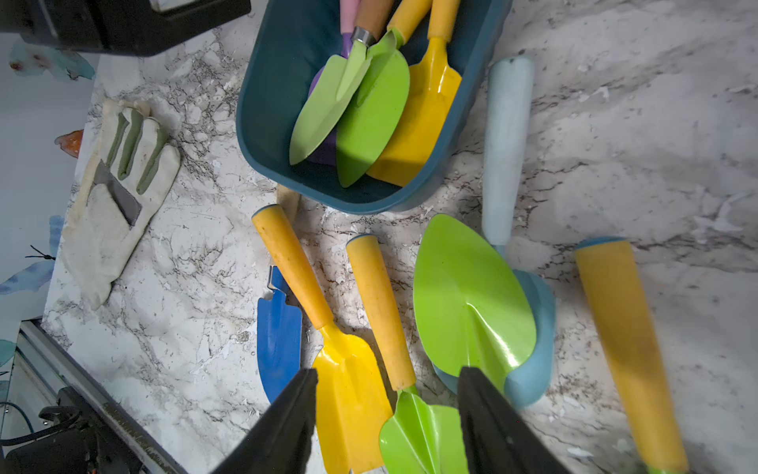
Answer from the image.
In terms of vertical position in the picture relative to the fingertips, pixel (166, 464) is further down.
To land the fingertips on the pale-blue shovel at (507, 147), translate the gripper 0.072 metres right, 0.062 metres up and 0.098 metres forward.
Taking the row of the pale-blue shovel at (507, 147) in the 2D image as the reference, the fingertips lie below it.
